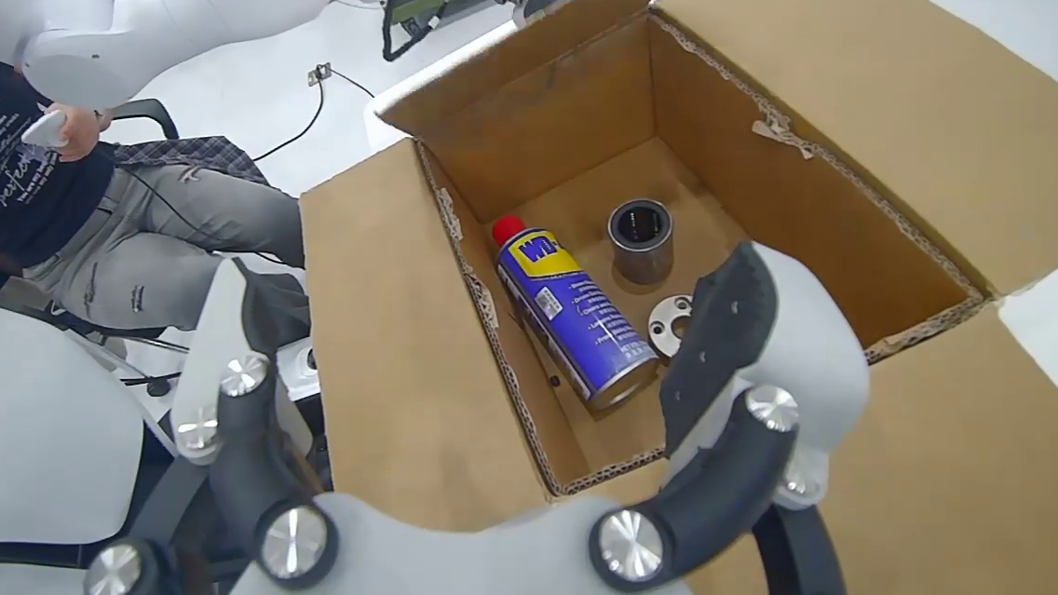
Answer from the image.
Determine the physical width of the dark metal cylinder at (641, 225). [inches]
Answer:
1.9 in.
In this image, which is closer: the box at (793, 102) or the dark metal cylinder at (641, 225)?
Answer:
The box.
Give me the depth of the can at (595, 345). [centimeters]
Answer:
33.6 cm.
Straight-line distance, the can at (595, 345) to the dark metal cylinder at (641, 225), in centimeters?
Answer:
11.9 cm.
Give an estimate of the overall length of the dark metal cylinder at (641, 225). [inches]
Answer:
3.1 in.
